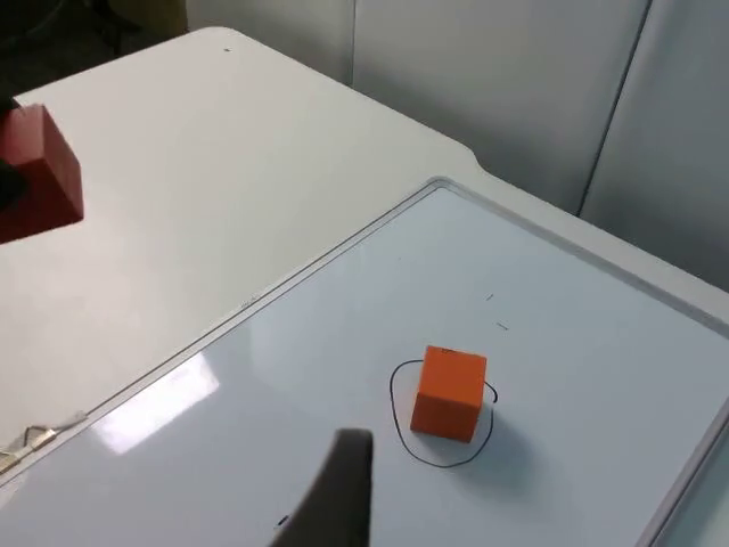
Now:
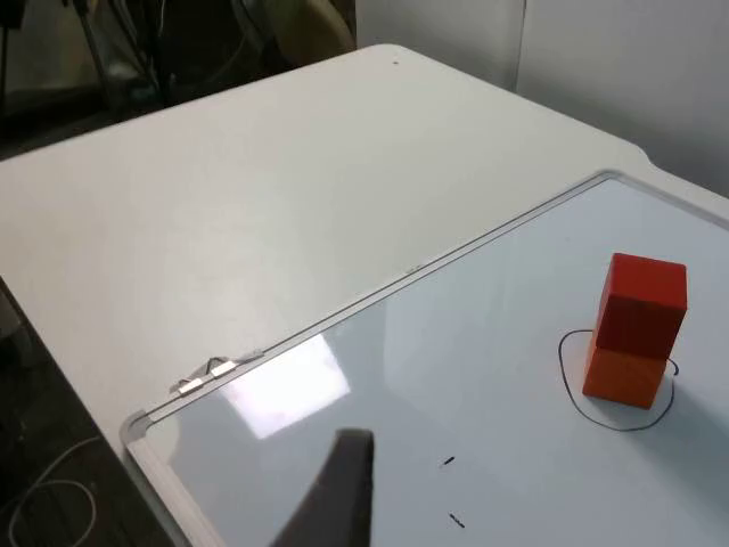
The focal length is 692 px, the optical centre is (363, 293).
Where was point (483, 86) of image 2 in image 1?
[319, 78]
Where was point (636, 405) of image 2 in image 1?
[457, 439]
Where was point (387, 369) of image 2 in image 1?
[222, 422]
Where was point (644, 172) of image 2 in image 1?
[471, 179]
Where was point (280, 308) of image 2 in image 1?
[107, 357]
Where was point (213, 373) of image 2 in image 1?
[32, 444]
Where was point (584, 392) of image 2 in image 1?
[412, 429]
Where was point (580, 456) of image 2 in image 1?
[407, 498]
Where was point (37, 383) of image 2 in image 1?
out of view
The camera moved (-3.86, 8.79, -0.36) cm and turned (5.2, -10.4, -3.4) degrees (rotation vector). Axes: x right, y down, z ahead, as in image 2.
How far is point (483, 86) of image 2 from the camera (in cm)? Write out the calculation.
In image 1: (319, 78)
Lens distortion: small
Corrected for the turn = (319, 78) rotated by (-5.2, 10.4, 3.4) degrees = (455, 146)
Disparity in y = 146 − 86 = 60 px
Pixels from centre = 146 − 293 = -147 px
Depth = (focal length × move down − pixels from centre × move ahead) / disparity = (692 × 8.79 − (-147) × (-0.36)) / 60 = (6082.68 − 52.92) / 60 = 6029.76 / 60 = 100.5 cm
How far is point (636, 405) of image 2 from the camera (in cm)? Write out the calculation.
In image 1: (457, 439)
Lens distortion: small
Corrected for the turn = (457, 439) rotated by (-5.2, 10.4, 3.4) degrees = (582, 524)
Disparity in y = 524 − 405 = 119 px
Pixels from centre = 524 − 293 = 231 px
Depth = (focal length × move down − pixels from centre × move ahead) / disparity = (692 × 8.79 − 231 × (-0.36)) / 119 = (6082.68 − (-83.16)) / 119 = 6165.84 / 119 = 51.8 cm
